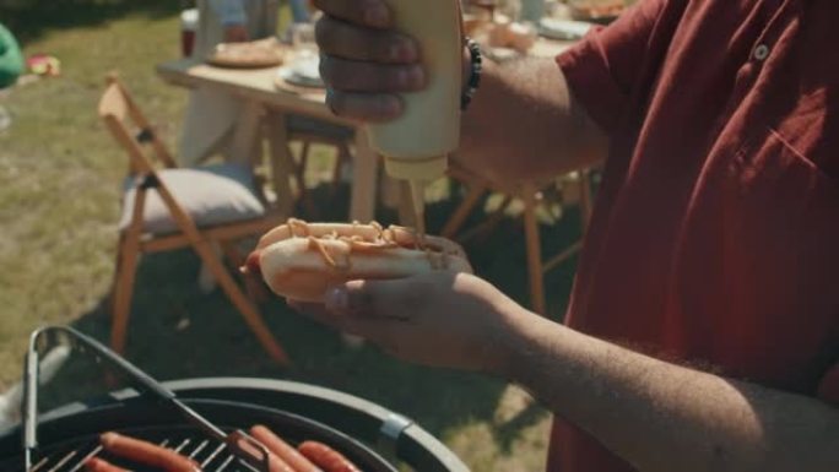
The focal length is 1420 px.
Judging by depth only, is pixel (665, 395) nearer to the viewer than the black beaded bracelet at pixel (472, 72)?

yes

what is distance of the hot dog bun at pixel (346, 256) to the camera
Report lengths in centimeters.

105.5

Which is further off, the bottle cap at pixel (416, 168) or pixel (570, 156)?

pixel (570, 156)

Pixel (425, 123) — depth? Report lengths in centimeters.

96.7

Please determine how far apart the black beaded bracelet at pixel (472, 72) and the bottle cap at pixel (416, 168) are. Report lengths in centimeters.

14.7

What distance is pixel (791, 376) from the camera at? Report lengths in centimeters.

93.3

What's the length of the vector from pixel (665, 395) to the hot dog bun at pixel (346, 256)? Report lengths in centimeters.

26.7

